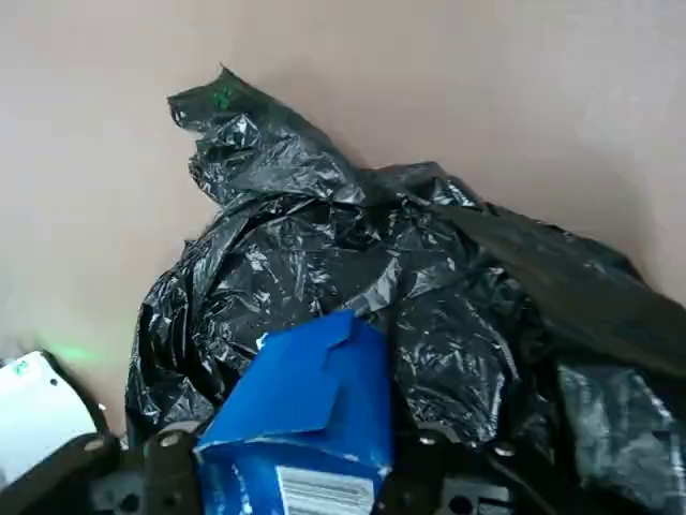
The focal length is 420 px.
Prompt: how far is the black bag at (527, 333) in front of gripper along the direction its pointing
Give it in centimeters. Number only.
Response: 4.9

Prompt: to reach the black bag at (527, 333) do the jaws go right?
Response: yes

